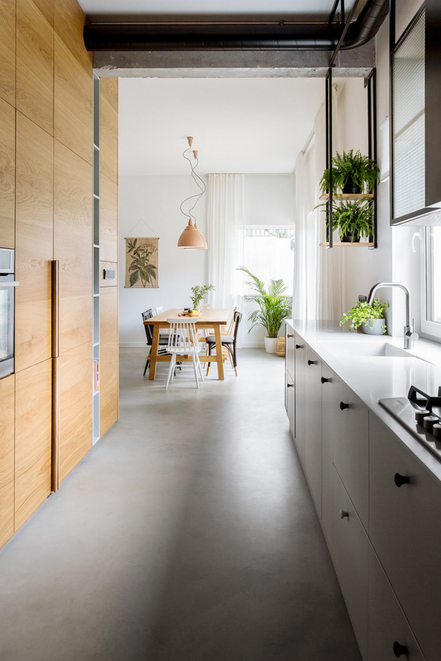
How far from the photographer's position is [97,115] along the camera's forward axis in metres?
3.57

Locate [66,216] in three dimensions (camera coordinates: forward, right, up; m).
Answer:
(2.93, -0.89, 0.66)

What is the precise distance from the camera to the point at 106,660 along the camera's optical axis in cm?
153

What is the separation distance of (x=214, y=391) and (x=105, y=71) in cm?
316

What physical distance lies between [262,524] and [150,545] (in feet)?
1.76

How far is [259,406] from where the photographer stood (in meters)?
4.69

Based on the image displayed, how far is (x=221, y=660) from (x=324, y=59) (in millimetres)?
3454

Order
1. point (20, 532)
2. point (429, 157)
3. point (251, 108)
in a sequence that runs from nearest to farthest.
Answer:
point (429, 157) < point (20, 532) < point (251, 108)

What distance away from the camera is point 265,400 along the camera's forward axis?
4938 millimetres

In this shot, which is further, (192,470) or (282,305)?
(282,305)

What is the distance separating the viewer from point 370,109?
3.39m

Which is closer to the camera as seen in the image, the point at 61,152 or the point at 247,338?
the point at 61,152

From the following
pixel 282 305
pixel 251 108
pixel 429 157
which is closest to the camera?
pixel 429 157

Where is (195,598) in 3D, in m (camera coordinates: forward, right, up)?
(1.83, -0.09, -0.97)

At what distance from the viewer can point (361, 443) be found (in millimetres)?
1444

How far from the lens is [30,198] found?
238cm

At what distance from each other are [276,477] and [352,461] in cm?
150

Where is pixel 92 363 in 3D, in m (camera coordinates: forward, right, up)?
(3.46, -0.88, -0.23)

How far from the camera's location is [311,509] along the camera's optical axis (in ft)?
8.38

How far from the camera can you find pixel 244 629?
167 cm

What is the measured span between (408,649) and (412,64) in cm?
186

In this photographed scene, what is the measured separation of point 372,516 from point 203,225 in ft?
25.8

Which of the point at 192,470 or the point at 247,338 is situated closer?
the point at 192,470
